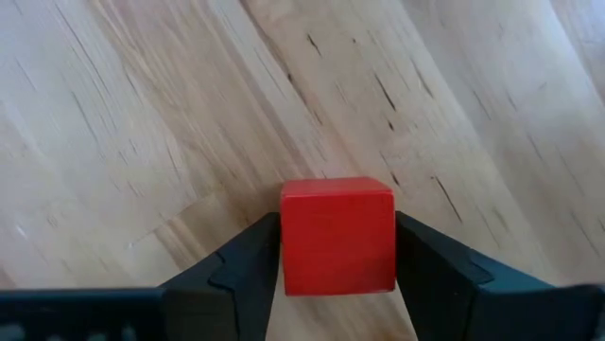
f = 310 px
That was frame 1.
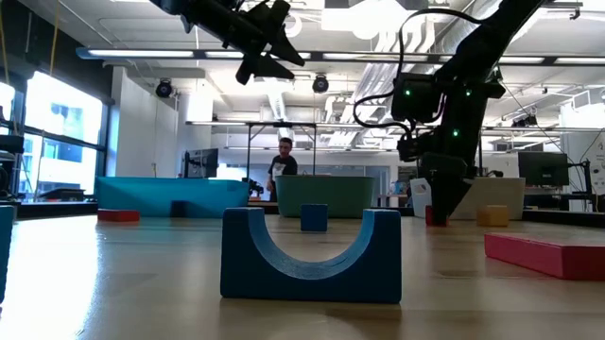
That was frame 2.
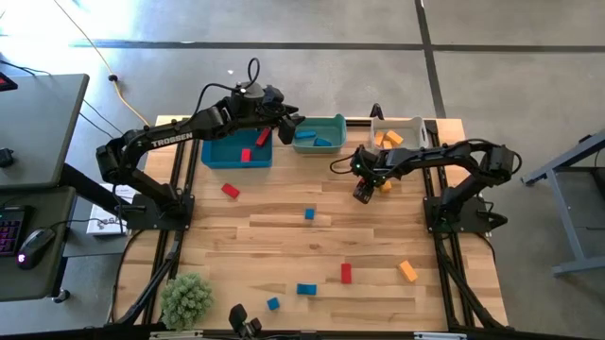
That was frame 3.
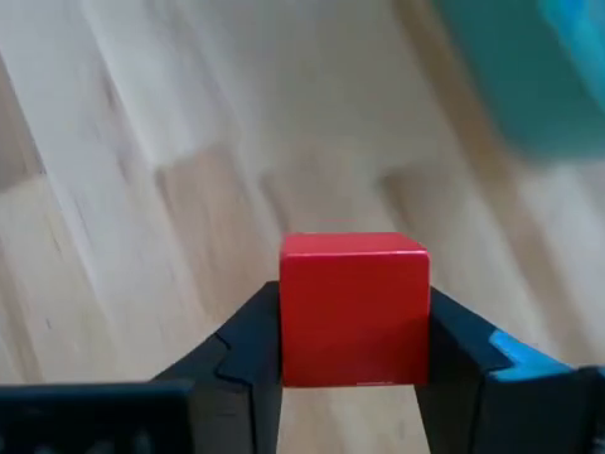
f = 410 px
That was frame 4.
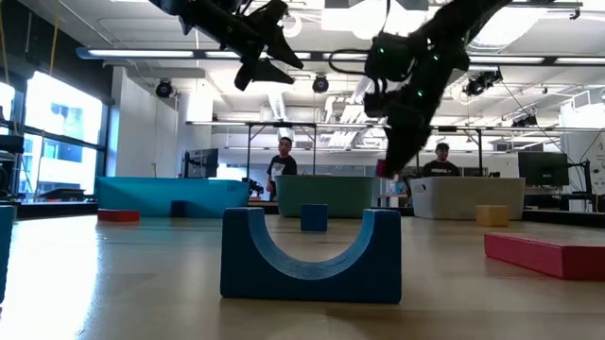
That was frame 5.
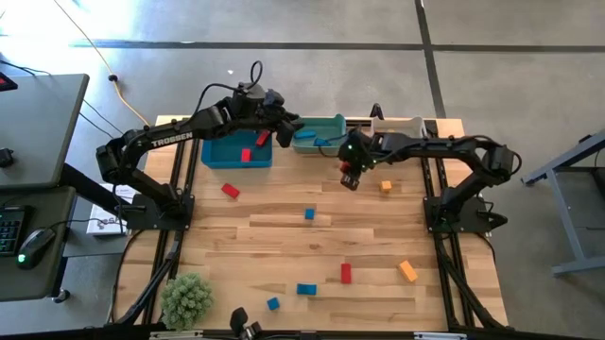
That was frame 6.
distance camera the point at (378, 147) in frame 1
~115 mm
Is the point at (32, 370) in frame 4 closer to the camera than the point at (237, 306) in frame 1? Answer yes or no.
No
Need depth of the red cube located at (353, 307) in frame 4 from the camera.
~85 mm
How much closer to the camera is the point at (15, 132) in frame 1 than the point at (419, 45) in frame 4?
87 mm
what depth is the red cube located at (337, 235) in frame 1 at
~85 mm
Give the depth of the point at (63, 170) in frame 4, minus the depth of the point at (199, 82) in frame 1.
80 mm
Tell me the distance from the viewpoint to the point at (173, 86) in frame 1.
~109 mm
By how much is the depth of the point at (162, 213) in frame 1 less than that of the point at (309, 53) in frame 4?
81 mm
